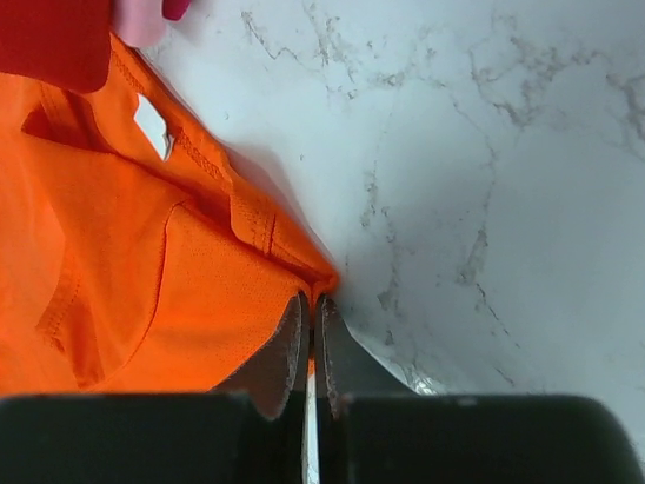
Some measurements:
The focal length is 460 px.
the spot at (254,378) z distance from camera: 3.3 inches
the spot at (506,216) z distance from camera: 4.2 inches
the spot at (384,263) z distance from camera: 5.3 inches
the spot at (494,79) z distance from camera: 4.1 inches
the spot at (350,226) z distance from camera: 5.5 inches
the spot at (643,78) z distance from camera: 3.4 inches
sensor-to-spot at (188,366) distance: 7.9 inches
